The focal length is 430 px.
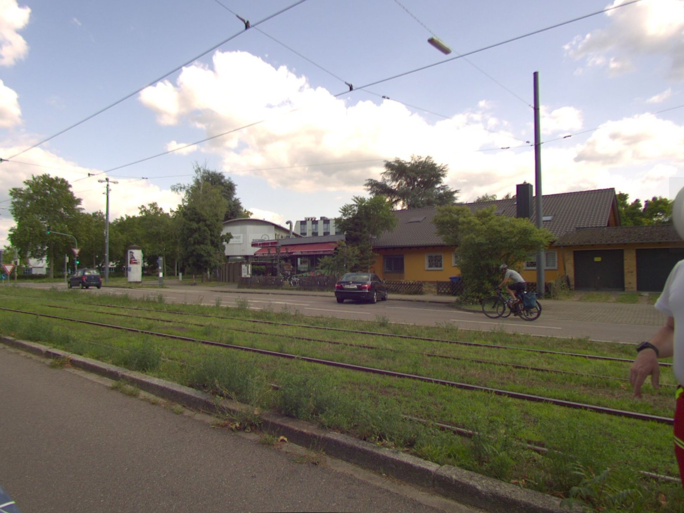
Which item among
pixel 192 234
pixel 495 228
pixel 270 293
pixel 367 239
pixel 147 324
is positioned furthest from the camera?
pixel 192 234

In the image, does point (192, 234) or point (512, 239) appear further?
point (192, 234)

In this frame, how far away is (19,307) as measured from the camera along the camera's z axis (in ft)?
57.0

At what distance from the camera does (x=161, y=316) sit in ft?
45.6

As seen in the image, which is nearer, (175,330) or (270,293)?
(175,330)

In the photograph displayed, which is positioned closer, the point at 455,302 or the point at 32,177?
the point at 455,302

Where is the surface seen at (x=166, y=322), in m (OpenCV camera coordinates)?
(-4.97, 1.84, 11.80)

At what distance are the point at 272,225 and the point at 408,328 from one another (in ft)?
196

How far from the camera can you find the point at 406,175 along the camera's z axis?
2418 inches

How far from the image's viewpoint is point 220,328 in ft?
34.3

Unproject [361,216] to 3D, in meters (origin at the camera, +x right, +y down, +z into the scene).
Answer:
(1.50, -2.97, 33.05)

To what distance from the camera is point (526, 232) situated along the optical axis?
1698 cm

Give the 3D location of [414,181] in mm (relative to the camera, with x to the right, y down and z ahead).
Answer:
(10599, -10602, 63235)

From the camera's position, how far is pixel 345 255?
29.5 metres

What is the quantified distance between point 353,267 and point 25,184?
69833 mm

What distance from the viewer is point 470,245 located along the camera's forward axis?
711 inches

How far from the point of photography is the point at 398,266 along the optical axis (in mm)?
40546

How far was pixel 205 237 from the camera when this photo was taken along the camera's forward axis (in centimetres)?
4175

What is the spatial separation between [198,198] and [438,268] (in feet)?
93.7

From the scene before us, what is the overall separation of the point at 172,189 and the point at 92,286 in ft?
58.3

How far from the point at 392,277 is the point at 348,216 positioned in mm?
6282

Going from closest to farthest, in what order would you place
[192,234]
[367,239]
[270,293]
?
[270,293] < [367,239] < [192,234]

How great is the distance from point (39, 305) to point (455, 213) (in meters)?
19.5
